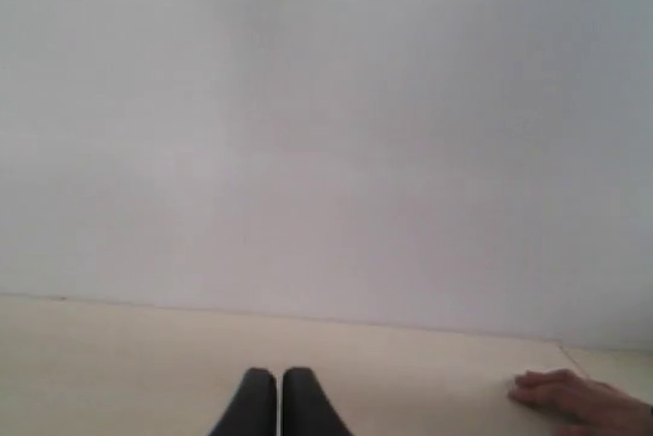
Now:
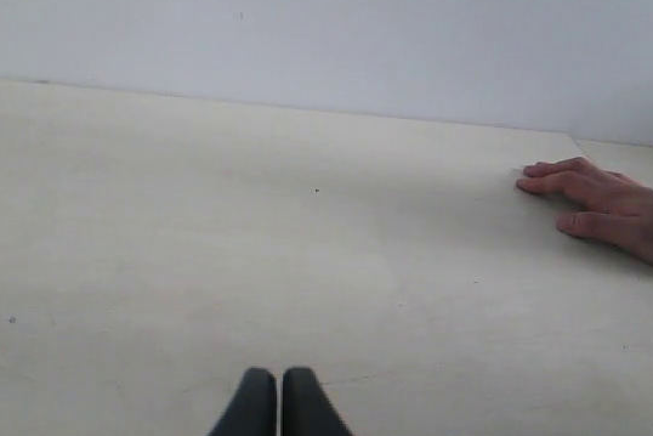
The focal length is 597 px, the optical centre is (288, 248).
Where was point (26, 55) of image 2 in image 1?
[54, 276]
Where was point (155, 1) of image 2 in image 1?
[174, 231]
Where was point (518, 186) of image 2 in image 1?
[511, 396]
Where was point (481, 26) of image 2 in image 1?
[460, 248]
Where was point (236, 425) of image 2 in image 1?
on the gripper
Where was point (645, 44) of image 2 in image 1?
[611, 263]
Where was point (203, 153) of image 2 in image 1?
[210, 366]
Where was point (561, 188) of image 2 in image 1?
[551, 400]
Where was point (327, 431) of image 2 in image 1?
on the gripper
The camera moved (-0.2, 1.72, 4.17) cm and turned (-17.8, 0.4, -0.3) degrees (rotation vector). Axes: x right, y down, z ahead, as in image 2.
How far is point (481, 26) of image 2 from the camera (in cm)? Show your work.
Same point in image 1: (460, 248)
Lens distortion: small
Corrected for the turn = (460, 248) rotated by (17.8, -0.4, 0.3) degrees = (464, 57)
Disparity in y = 57 - 26 = 31 px
Pixels from centre = 57 - 248 = -191 px
Depth = (focal length * move down - pixels from centre * move ahead) / disparity = (597 * 1.72 - (-191) * 4.17) / 31 = (1026.84 - (-796.47)) / 31 = 1823.31 / 31 = 58.8 cm
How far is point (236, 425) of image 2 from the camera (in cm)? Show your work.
Same point in image 1: it moves with the camera, so can't triangulate
Estimated depth ≈ 9.1 cm
